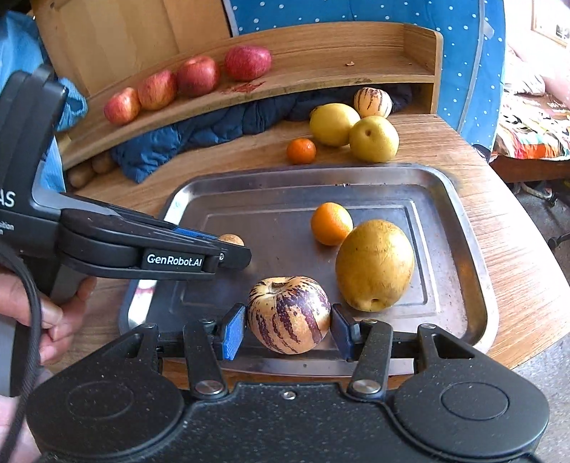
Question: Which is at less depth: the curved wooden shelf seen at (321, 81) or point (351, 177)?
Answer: Point (351, 177).

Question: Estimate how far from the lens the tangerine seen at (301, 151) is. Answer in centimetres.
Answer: 28.6 centimetres.

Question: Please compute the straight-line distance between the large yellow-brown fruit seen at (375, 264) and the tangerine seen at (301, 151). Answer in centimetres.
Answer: 17.6 centimetres.

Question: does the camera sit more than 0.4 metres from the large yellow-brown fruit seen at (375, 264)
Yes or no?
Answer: No.

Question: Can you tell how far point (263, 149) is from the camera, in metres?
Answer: 0.340 metres.

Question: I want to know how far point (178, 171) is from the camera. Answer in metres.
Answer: 0.345 metres.

